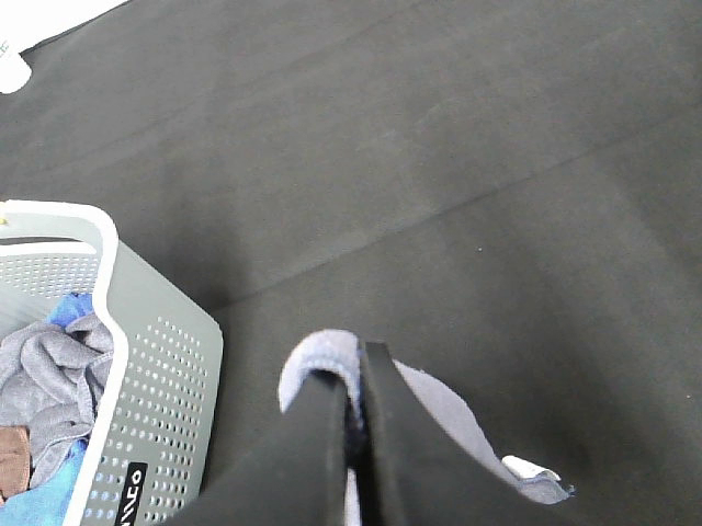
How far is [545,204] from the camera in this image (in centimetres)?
50.2

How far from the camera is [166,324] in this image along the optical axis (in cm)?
42.5

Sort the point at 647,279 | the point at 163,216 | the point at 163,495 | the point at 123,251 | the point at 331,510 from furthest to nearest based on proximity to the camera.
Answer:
the point at 163,216, the point at 647,279, the point at 163,495, the point at 123,251, the point at 331,510

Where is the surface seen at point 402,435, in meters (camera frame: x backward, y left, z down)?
(-0.080, -0.008, 0.029)

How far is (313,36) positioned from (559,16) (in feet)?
0.980

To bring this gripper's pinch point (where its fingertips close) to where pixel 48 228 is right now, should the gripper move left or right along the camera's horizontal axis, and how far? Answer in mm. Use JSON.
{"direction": "left", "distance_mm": 232}

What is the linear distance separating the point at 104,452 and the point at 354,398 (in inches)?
12.04

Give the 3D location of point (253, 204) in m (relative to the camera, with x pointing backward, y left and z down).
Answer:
(-0.601, 0.105, -0.039)

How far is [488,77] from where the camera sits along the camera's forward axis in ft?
1.947

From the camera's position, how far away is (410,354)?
1.545 ft

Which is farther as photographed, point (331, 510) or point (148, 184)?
point (148, 184)

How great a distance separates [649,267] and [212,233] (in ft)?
1.397

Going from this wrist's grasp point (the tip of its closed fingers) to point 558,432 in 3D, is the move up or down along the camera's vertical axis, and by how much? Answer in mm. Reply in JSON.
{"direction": "down", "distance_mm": 114}

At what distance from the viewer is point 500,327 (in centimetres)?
46.0

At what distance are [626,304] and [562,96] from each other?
22.8 cm

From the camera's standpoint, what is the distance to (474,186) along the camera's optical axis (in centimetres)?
53.3

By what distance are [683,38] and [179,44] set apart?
629 mm

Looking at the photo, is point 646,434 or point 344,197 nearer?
point 646,434

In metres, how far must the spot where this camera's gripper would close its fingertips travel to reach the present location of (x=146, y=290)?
0.319

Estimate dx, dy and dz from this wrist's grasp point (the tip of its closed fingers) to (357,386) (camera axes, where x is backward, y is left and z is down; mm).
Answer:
(22, -2, -5)

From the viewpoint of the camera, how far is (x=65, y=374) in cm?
48.0

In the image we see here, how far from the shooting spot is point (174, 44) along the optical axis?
78.5cm

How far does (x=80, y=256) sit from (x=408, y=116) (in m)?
0.357

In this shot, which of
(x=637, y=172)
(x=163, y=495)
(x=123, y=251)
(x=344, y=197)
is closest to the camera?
(x=123, y=251)

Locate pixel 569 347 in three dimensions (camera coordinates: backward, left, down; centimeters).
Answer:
(-43.7, -17.7, 8.7)

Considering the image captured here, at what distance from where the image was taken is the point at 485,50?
2.011 ft

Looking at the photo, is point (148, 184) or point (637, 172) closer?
point (637, 172)
